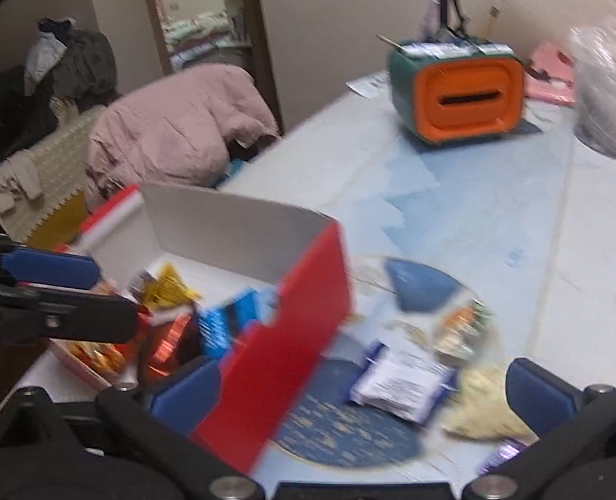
how much behind the spot at (380,83) is the spot at (102,134)
Answer in a sentence.
Answer:
The range offset of the spot at (102,134) beyond the spot at (380,83) is 19.3 cm.
The spot at (546,271) — depth? Answer in a sentence.
Answer:
Measured from the camera, the spot at (546,271) is 41.9 cm away.
does the camera sit more than 17 cm from the spot at (594,275)
Answer:
Yes.
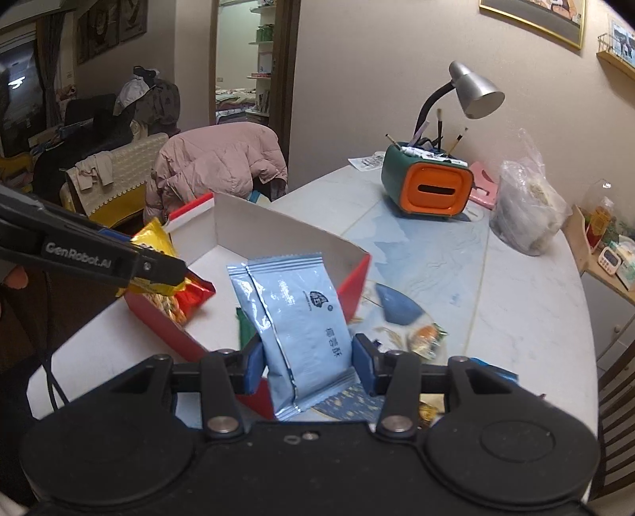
how much behind the spot at (555,306) is the spot at (215,26)
Answer in a sentence.
Answer:
The range offset of the spot at (215,26) beyond the spot at (555,306) is 102.7 cm.
The spot at (395,103) — depth? Answer in a sentence.
Answer:
Measured from the camera, the spot at (395,103) is 96.1 cm away.
does the camera sit more than 230 cm from the spot at (264,191)
Answer:
No.
